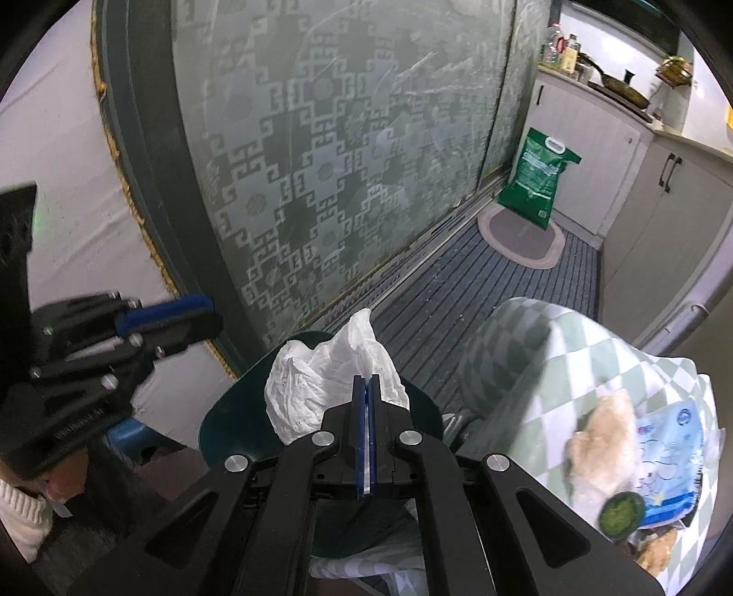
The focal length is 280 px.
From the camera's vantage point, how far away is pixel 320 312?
0.540 m

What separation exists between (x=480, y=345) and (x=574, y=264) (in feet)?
3.297

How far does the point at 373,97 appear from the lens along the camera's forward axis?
1.028 ft

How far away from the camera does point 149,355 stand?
0.312 feet

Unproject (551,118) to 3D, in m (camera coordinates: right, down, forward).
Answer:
(0.823, -0.844, 0.818)

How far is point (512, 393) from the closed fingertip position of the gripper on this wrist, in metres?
0.117

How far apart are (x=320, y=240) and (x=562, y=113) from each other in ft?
4.061

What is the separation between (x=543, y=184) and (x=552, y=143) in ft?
0.699

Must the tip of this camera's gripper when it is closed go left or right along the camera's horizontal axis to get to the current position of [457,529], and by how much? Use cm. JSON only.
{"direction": "right", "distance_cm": 1.8}

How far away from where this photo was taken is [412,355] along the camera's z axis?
2.154 feet

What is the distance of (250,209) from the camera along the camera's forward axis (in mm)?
287

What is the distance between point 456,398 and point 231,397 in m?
0.483

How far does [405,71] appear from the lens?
0.315m

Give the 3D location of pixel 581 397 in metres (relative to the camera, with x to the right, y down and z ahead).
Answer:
(0.130, 0.053, 0.126)

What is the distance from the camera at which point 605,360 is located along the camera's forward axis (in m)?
0.141

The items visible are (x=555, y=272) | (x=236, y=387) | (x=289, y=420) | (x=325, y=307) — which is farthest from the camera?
(x=555, y=272)

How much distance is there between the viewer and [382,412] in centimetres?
9.3

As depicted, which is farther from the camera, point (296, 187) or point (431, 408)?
point (296, 187)

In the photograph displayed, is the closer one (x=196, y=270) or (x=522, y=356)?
(x=522, y=356)

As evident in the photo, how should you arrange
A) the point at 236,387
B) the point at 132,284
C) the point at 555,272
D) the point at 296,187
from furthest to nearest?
the point at 555,272 → the point at 296,187 → the point at 236,387 → the point at 132,284

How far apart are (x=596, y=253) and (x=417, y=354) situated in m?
1.131

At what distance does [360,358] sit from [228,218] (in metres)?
0.237

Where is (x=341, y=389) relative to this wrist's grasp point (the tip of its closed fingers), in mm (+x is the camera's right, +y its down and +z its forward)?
(-13, 3, 5)

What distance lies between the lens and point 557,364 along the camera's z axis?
0.136 metres

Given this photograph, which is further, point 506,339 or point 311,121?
point 311,121

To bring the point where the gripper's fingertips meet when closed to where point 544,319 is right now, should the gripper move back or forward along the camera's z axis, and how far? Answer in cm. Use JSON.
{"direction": "forward", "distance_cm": 4.8}

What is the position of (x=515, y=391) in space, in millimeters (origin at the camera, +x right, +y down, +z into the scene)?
(104, 57, 170)
